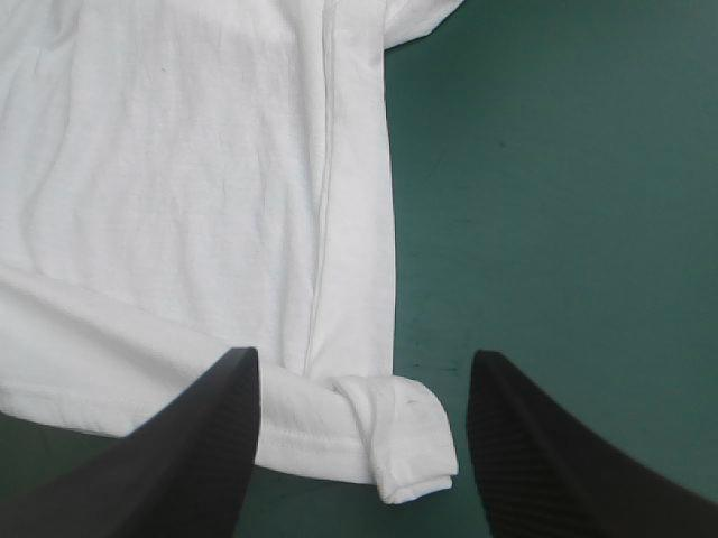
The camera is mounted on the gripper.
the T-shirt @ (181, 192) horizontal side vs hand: left
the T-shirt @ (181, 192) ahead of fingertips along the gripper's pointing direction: 23 centimetres
